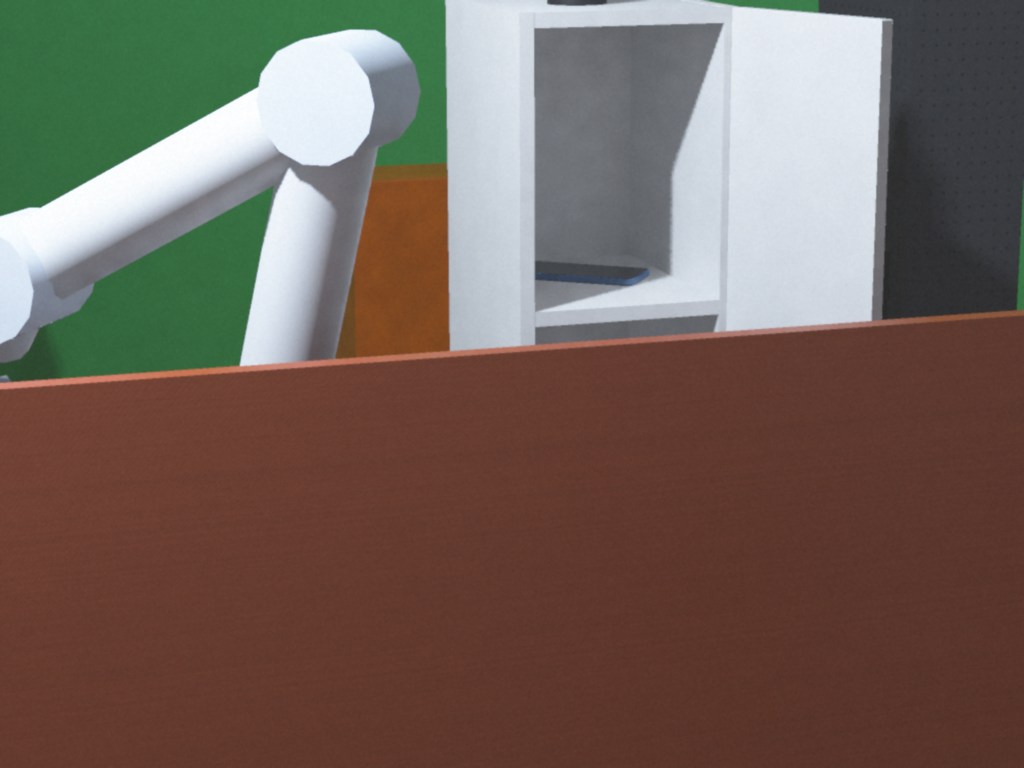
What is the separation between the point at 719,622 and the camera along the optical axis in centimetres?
185.8

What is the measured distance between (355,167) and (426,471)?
27.4 centimetres

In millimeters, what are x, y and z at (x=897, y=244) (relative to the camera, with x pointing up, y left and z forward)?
(195, -538, 2981)

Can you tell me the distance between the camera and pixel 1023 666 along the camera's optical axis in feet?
6.428

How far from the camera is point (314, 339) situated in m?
1.865

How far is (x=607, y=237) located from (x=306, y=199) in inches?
30.55

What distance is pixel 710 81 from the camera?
2269 mm

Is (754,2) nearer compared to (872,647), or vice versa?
(872,647)

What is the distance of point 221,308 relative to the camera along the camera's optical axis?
5289 millimetres

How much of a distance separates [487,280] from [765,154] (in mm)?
341

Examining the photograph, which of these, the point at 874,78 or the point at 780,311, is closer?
the point at 874,78

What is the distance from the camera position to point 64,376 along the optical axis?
17.932 feet

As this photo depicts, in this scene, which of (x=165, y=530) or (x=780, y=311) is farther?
(x=780, y=311)

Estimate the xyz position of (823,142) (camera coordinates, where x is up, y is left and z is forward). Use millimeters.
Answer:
(241, -311, 2132)

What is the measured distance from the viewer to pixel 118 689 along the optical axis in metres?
1.714

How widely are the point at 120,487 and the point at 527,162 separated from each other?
0.683 metres

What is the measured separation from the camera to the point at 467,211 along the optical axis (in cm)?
239.6
